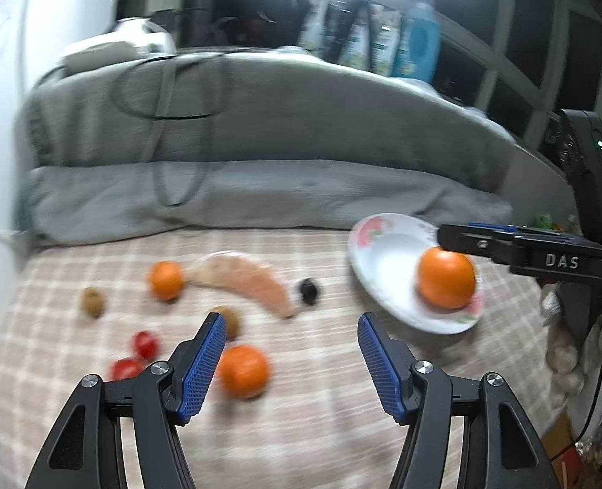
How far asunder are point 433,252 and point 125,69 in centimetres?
40.3

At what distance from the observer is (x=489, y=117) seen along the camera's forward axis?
1067 mm

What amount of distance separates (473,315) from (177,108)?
40.4 cm

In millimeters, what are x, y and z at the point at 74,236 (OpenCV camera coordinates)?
(-282, -12, 228)

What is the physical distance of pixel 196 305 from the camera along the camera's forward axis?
22.3 centimetres

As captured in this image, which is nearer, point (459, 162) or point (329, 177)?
point (329, 177)

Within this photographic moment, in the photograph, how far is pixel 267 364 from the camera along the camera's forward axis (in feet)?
0.559

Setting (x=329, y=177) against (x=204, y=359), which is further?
(x=329, y=177)

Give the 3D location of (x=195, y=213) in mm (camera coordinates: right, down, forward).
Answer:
(-122, -36, 277)

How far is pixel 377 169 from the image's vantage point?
0.339 metres

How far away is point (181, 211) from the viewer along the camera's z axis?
0.272m

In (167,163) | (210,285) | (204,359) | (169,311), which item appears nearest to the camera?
(204,359)

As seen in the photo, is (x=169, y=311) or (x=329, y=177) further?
(x=329, y=177)

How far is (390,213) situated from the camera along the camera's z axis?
1.079ft

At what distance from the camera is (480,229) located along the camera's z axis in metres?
0.136

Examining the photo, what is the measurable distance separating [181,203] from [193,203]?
14 millimetres

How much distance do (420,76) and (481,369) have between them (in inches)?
26.38

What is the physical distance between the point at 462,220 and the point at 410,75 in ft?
1.437

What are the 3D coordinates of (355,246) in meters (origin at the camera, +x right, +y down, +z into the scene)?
(0.058, 0.002, 0.270)

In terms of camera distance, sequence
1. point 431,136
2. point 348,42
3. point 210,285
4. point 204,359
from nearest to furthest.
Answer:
point 204,359, point 210,285, point 431,136, point 348,42

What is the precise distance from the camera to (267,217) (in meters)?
0.307

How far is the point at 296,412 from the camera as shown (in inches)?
6.63

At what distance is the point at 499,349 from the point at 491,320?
4.6 cm
